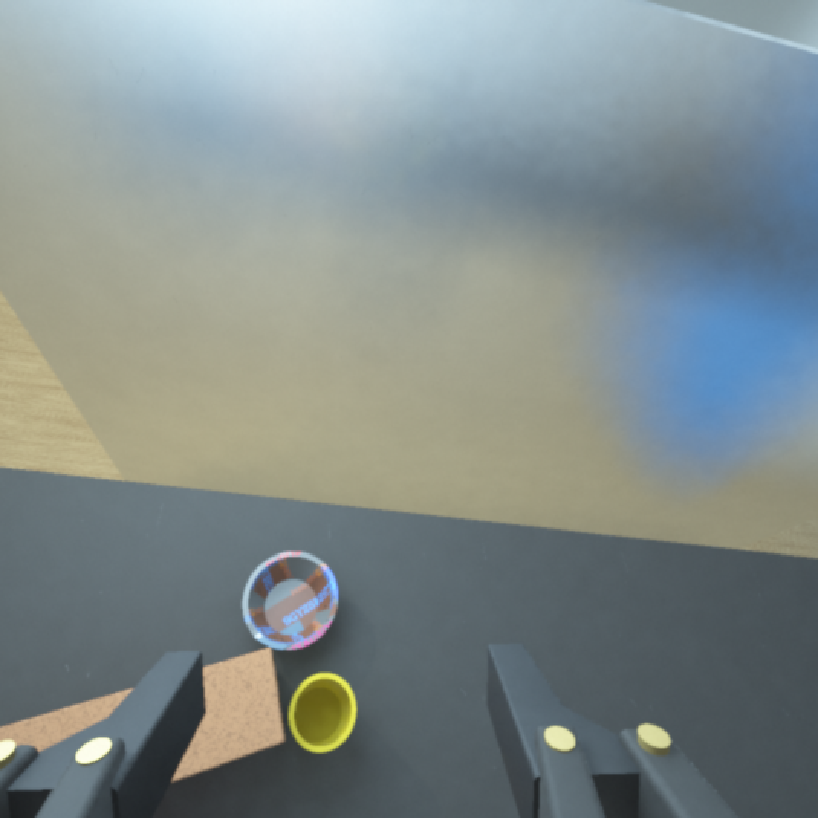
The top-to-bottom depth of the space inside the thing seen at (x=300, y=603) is 3 centimetres.
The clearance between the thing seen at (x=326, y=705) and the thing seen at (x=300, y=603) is 3 centimetres.
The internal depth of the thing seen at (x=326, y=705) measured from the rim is 6 centimetres.
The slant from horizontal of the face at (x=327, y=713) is 0°.
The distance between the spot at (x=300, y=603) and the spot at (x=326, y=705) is 9 centimetres.
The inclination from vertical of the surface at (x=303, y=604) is 90°.
